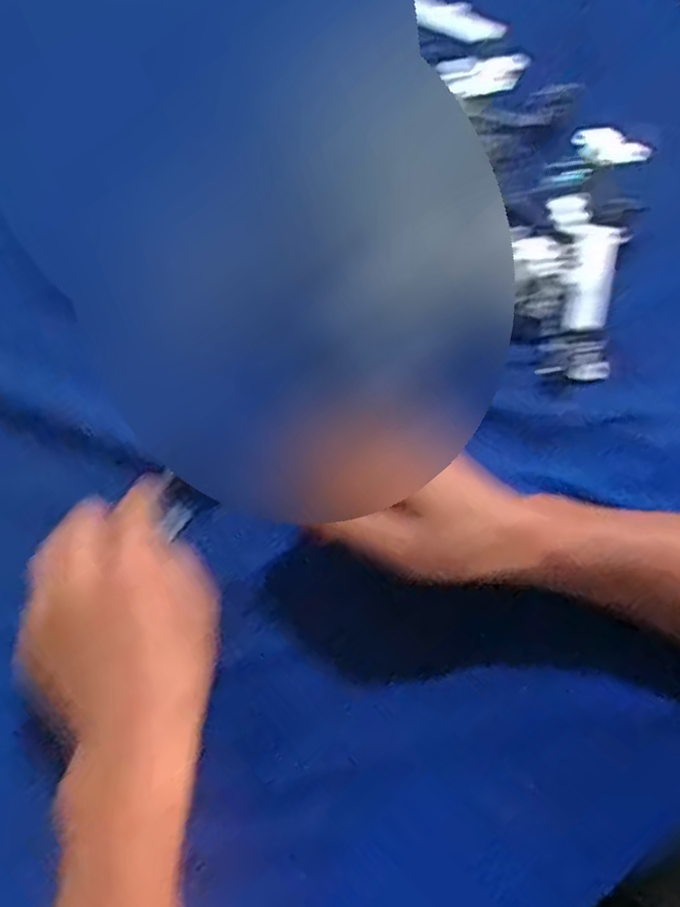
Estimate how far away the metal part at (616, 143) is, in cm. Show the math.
Opposite edges: (577, 152), (652, 148)
True size ~ 4.9 cm
Size in pixels = sqrt((652 - 577)**2 + (152 - 148)**2) = 75 px
Focal length ~ 750 px
Distance = focal length * true size / size in pixels = 750 * 4.9 / 75 = 49.0 cm
